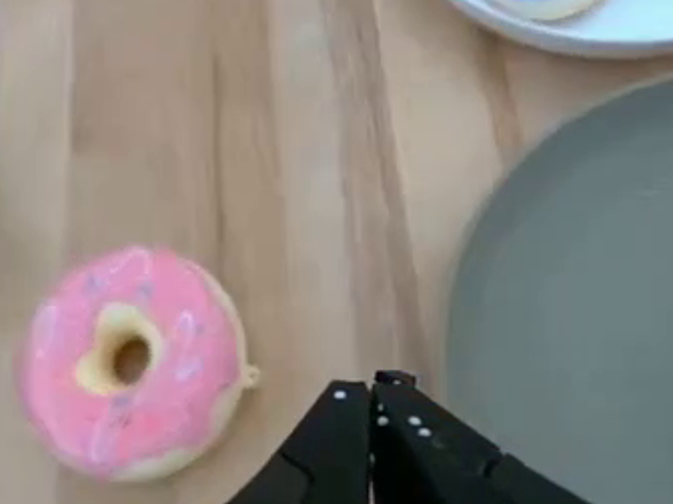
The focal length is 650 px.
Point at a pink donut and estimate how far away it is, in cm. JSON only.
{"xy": [129, 425], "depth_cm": 20.8}
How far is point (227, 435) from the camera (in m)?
0.233
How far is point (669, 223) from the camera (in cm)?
21.8
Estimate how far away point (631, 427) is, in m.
0.201
